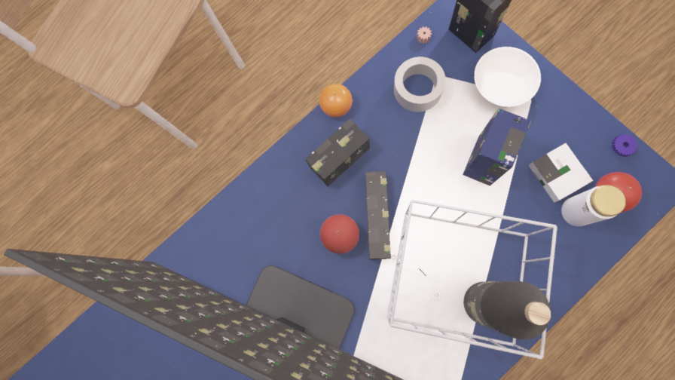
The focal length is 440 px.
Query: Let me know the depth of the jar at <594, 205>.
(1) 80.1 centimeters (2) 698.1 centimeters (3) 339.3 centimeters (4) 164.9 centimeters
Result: 1
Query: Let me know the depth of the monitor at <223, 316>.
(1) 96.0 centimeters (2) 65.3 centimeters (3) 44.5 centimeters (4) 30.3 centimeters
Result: 2
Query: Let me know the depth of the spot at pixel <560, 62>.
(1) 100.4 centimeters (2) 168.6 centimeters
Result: 2
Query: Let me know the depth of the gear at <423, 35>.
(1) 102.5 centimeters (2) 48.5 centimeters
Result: 1
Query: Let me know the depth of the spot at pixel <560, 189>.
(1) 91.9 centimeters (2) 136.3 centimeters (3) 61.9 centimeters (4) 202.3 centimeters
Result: 1
